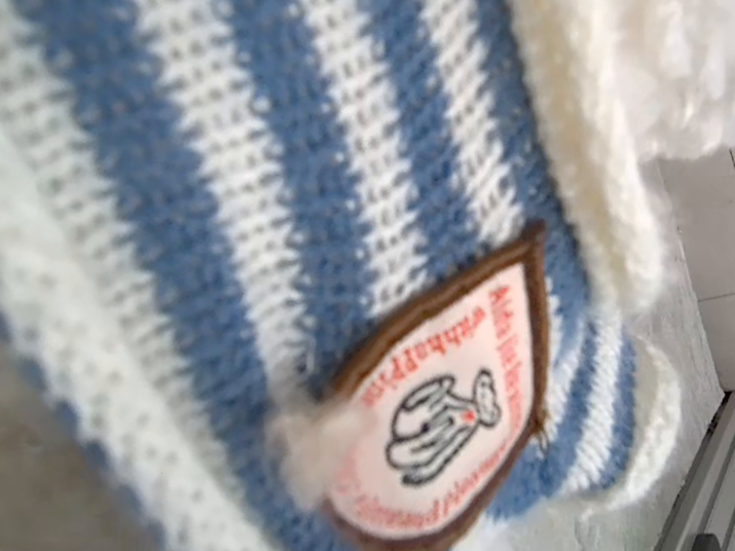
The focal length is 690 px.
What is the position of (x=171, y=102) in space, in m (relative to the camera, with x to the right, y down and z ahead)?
(-0.017, -0.014, 0.062)

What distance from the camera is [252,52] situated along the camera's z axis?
0.07 metres

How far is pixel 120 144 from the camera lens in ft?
0.20

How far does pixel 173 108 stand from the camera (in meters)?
0.06

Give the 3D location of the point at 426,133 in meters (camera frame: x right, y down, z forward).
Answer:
(0.007, -0.015, 0.078)

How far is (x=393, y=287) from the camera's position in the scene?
8.0 centimetres

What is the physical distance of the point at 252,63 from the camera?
65 millimetres

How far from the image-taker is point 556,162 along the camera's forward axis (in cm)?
8.7

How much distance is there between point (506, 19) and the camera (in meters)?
0.08

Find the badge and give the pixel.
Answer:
[438, 412]

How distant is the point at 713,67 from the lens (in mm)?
89
